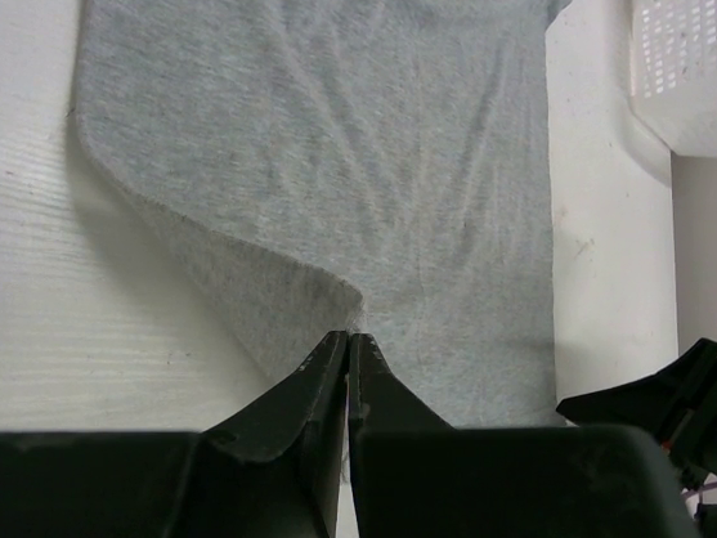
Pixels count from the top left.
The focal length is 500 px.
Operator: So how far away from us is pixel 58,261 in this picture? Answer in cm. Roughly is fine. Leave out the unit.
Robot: 18
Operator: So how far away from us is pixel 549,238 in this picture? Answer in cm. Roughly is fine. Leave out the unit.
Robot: 44
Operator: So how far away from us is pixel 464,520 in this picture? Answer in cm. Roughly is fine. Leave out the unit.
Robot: 3
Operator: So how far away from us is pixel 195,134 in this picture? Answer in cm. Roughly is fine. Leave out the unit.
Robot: 22
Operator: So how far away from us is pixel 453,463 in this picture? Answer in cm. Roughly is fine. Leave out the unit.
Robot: 3
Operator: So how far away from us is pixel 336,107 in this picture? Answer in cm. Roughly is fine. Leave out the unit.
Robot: 28
